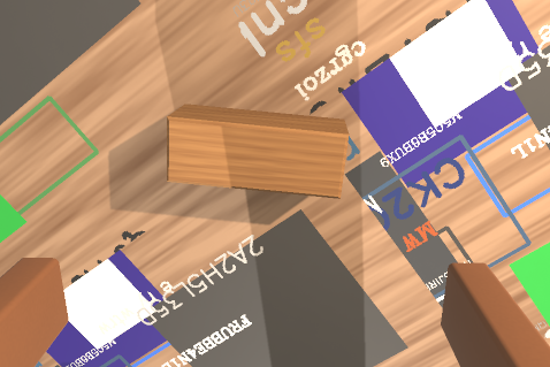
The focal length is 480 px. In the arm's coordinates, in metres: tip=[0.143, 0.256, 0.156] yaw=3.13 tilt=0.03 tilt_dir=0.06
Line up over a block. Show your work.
Block: pixel (257, 151)
Going straight down, the gripper lands at: (279, 169)
Gap right in the picture ≈ -0.010 m
Gap up in the picture ≈ 0.009 m
Picture right, in the arm's axes = (cos(yaw), sin(yaw)) = (cos(3.13), sin(3.13)) = (-1.000, 0.012)
Picture up, in the arm's axes = (-sin(yaw), cos(yaw)) = (-0.012, -1.000)
Move = gap right × picture right + gap up × picture up = -0.010 × (-1.000, 0.012) + 0.009 × (-0.012, -1.000) = (0.010, -0.009) m
Goal = tip + move = (0.143, 0.256) + (0.010, -0.009) = (0.153, 0.247) m
Length of the move = √(0.010² + (-0.009)²) = 0.013 m
Lined up to begin with (within 0.02 m)? 0.013 < 0.02, so yes
